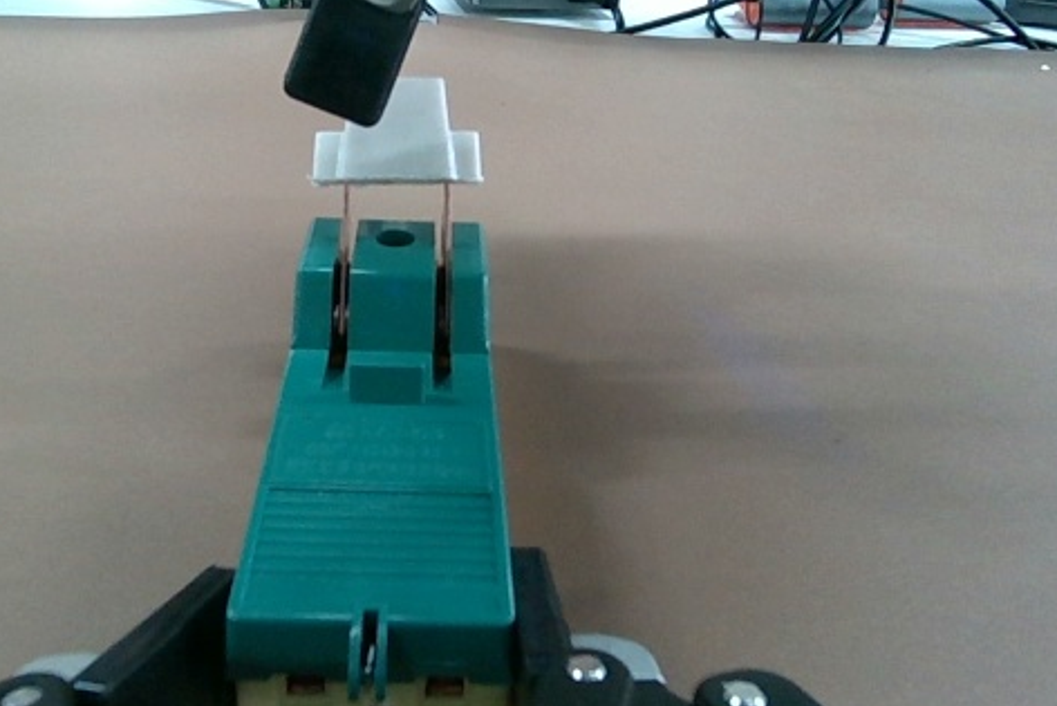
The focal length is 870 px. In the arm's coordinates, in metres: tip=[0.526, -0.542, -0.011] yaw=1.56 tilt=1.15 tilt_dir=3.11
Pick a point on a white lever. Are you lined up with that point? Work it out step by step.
White lever: at (399, 137)
Going straight down, the gripper lands at: (371, 598)
Offset right in the image ≈ 0.002 m
Offset up in the image ≈ 0.078 m
Image right, in the arm's axes = (cos(yaw), sin(yaw)) = (cos(1.56), sin(1.56)) = (0.011, 1.000)
Image up, in the arm's axes = (-sin(yaw), cos(yaw)) = (-1.000, 0.011)
Move = offset right × image right + offset up × image up = 0.002 × (0.011, 1.000) + 0.078 × (-1.000, 0.011) = (-0.078, 0.003) m
Goal = tip + move = (0.526, -0.542) + (-0.078, 0.003) = (0.448, -0.539) m
Length of the move = √((-0.078)² + 0.003²) = 0.078 m
Lined up (within 0.02 m)? 0.078 ≥ 0.02, so no
